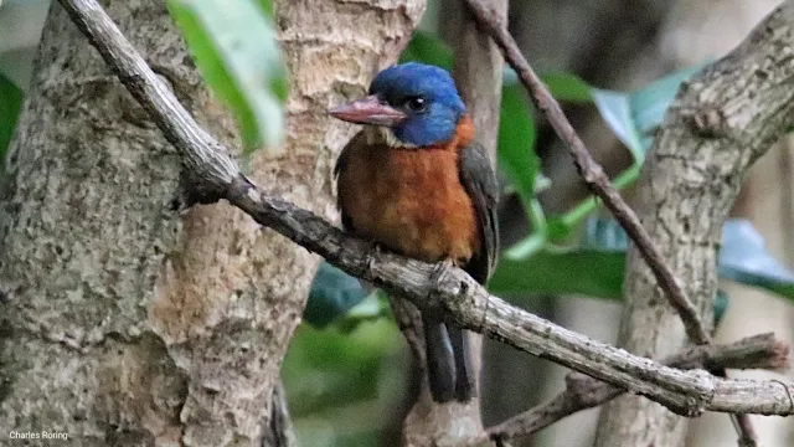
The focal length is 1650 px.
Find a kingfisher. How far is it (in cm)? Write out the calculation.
Pixel: (423, 194)
Edges: (396, 65), (465, 400)
Span in pixels = √((465 - 396)² + (400 - 65)²) = 342 px
True span ≈ 26.5 cm
Depth = focal length × true span / span in pixels = 1650 × 26.5 / 342 = 127.9 cm
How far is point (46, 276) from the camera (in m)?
1.216
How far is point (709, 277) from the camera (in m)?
1.416
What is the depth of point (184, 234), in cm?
121.6
